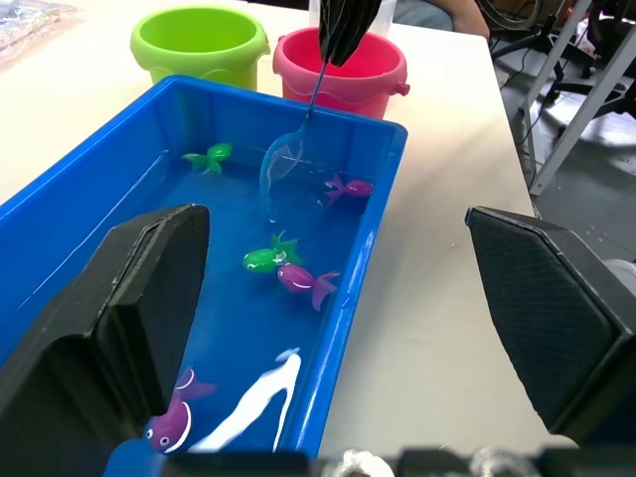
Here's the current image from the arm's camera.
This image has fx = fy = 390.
Question: how far behind point (148, 398), depth-wise, is point (207, 245) (cm)? Roughly is fine.
Answer: Estimated 4 cm.

Question: Please determine whether point (165, 59) is closer to the camera than point (191, 239). Write 1 for yes and 0 for no.
Answer: 0

Question: Estimate the true distance between point (165, 59) and point (134, 45). In cm, please. Roughly is fine.
Answer: Close to 4 cm.

Question: From where this photo was taken, how far away is point (203, 155) (cm)? Roughly is fine.
Answer: Point (203, 155) sits about 32 cm away.

Question: For this image, determine the depth of point (147, 41). In cm, please. Roughly is fine.
Answer: Close to 33 cm.

Question: Give the depth of point (134, 45) relative to the camera. In cm, please. Roughly is fine.
Answer: It's 31 cm away.

